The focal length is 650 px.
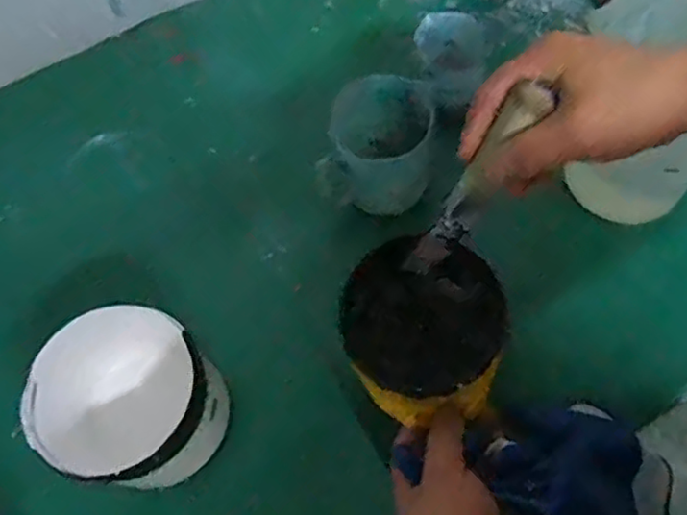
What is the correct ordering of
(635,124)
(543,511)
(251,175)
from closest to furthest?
(635,124) → (543,511) → (251,175)

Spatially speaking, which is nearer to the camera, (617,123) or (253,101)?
(617,123)

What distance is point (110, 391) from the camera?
563 mm

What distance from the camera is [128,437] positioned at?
56.3cm

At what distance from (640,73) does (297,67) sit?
0.468 metres

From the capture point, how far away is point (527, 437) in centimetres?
46.8

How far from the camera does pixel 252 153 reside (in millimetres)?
695

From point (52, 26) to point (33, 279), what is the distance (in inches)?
13.44

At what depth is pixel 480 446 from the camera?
1.532ft

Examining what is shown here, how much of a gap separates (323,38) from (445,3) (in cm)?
14.8

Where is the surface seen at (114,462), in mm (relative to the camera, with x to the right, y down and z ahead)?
(-183, 165, 551)

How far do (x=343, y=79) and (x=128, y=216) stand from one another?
277 mm

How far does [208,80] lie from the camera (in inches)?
29.31

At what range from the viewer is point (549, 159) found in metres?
0.359

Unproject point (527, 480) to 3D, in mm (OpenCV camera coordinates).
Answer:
(129, 155, 448)

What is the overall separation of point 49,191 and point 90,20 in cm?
24.8

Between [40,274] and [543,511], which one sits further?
[40,274]

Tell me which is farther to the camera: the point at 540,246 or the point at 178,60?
the point at 178,60

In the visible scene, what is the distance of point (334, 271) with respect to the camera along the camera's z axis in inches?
25.41

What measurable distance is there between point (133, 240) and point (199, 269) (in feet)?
0.259

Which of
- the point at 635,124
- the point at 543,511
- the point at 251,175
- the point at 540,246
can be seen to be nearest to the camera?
the point at 635,124

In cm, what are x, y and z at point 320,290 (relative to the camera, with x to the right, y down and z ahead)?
(-2.1, 3.2, 64.4)

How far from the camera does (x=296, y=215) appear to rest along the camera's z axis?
661 mm
